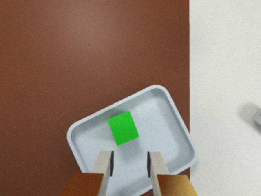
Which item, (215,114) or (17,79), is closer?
(17,79)

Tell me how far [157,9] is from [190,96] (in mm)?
152

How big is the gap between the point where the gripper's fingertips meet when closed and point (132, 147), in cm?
7.7

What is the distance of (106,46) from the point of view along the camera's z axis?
0.870 feet

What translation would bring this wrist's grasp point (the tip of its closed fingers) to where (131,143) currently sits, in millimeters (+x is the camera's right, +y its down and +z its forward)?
(2, 5, 77)

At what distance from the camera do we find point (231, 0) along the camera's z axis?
29.3 centimetres

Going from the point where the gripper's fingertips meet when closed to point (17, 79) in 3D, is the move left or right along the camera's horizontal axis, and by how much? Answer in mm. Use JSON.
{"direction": "left", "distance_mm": 168}

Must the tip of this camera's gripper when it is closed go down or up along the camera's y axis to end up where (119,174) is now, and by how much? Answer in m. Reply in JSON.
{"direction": "down", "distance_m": 0.048}

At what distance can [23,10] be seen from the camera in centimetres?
26.0

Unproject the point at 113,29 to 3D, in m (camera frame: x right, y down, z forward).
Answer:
(-0.026, -0.110, 0.269)

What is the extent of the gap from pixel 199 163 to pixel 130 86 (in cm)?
15.8

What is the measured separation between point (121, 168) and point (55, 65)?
0.183 metres

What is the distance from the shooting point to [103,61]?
26.2 cm

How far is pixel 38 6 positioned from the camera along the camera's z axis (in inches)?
10.33

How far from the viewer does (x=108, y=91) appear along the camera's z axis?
10.17 inches

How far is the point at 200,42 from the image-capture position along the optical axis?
0.919ft

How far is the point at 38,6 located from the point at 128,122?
22.8cm

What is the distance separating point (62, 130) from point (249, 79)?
0.309 m

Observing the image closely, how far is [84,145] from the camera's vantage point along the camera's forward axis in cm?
24.4

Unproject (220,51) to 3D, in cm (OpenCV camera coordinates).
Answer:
(15.0, -7.8, 28.2)

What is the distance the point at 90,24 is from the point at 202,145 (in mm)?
260

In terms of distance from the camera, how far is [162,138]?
25.5cm

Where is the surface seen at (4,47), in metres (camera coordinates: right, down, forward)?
(-0.188, -0.076, 0.252)
